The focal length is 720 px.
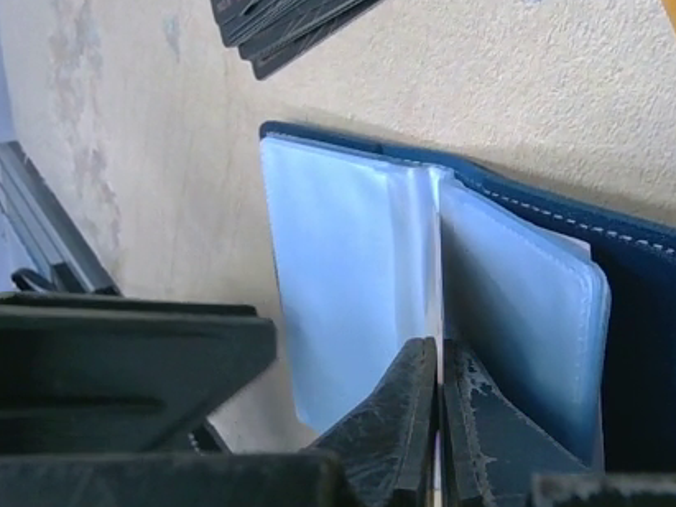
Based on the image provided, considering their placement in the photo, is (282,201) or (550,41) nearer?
(550,41)

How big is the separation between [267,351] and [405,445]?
0.124 meters

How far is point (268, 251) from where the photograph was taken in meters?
0.255

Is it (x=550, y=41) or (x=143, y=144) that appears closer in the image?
(x=550, y=41)

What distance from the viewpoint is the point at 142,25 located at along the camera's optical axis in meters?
0.313

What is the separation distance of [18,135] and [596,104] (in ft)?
1.839

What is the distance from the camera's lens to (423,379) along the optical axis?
0.376 feet

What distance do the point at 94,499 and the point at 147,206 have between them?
339 millimetres

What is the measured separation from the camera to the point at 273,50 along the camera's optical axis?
21.4 centimetres

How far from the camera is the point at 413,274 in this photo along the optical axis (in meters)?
0.168

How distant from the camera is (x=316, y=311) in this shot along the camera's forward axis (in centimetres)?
21.2

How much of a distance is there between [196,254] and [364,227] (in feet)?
0.514

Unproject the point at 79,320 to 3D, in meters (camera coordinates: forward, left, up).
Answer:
(0.191, 0.063, -0.016)

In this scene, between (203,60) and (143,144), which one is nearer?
(203,60)

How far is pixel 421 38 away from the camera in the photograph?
0.527 feet

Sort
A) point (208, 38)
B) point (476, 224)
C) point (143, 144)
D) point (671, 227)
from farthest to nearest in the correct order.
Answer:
point (143, 144), point (208, 38), point (476, 224), point (671, 227)

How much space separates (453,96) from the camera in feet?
0.512

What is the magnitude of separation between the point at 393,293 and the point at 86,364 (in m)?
0.080

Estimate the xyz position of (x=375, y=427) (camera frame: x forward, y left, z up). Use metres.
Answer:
(0.094, -0.005, -0.023)

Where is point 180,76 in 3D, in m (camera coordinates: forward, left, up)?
(0.288, 0.060, 0.069)

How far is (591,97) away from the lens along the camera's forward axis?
12.4cm

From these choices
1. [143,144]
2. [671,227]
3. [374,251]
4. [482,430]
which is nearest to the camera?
[482,430]

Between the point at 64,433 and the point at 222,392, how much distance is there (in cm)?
3.9
